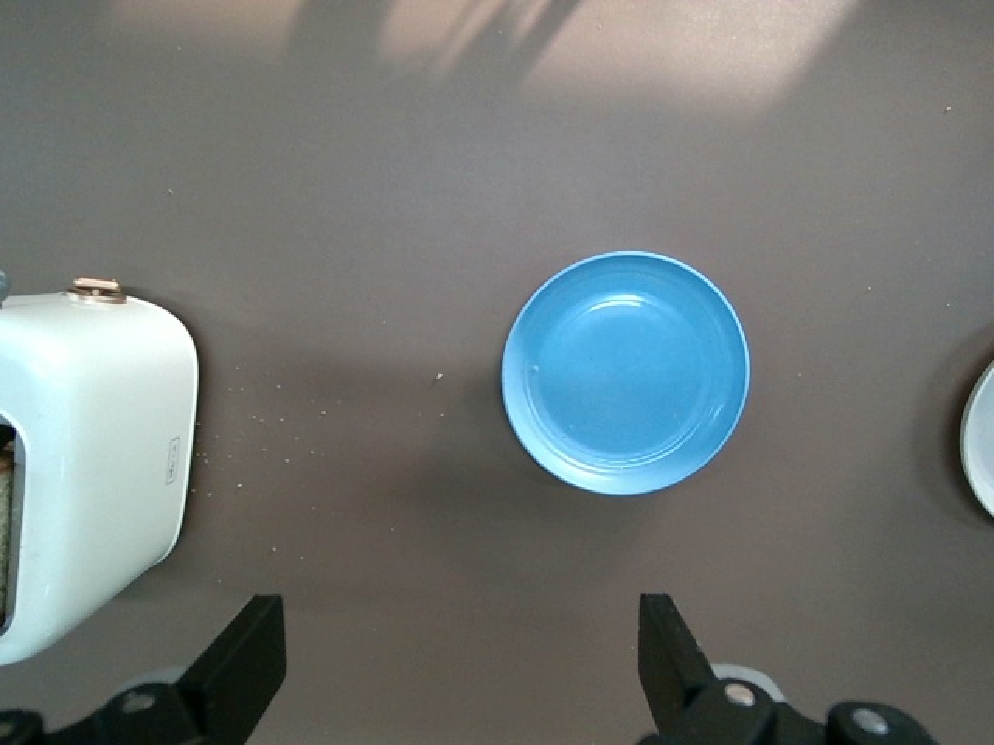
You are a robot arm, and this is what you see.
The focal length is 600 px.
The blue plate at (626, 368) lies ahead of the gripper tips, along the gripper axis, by 0.338 meters.
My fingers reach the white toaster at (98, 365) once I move 0.238 meters to the left, 0.053 meters up and 0.207 meters forward.
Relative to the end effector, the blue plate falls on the right.
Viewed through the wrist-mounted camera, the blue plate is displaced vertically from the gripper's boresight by 0.041 meters up.
